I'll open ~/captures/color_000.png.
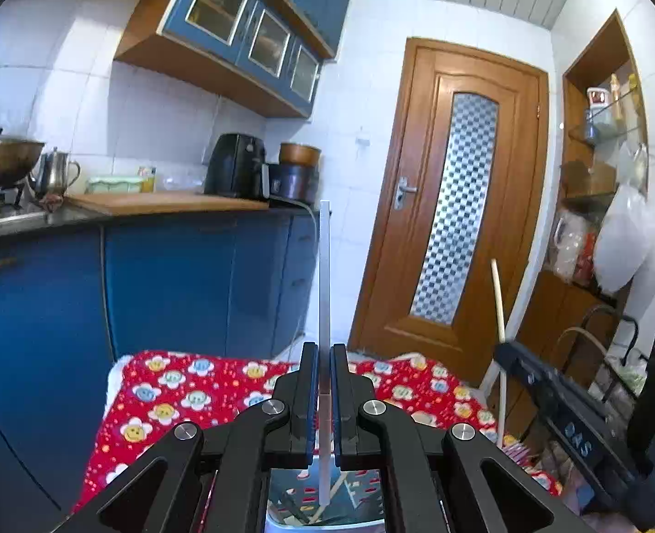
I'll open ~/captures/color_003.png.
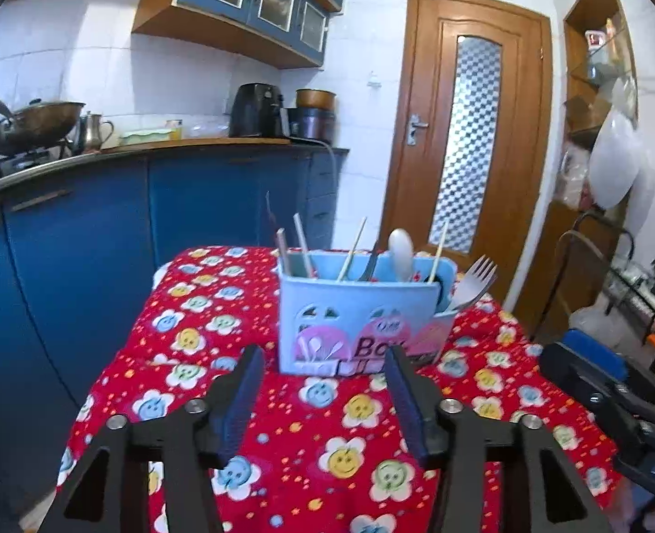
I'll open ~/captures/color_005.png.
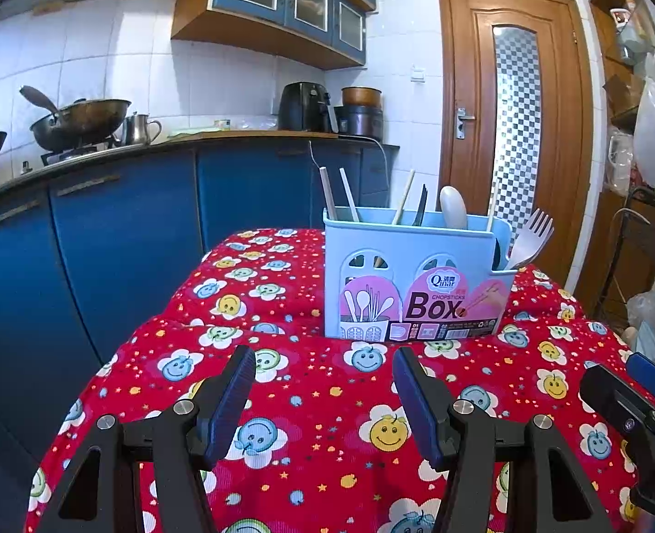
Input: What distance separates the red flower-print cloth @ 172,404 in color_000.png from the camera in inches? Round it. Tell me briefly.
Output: Approximately 12 inches.
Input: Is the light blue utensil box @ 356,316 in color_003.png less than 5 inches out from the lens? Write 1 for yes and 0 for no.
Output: 0
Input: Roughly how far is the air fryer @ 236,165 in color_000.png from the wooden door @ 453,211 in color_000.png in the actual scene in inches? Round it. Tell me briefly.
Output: roughly 42 inches
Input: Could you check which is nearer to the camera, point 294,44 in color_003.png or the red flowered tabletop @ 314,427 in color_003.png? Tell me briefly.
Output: It's the red flowered tabletop @ 314,427 in color_003.png.
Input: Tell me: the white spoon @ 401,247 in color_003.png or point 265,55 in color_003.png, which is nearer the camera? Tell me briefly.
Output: The white spoon @ 401,247 in color_003.png, by the look of it.
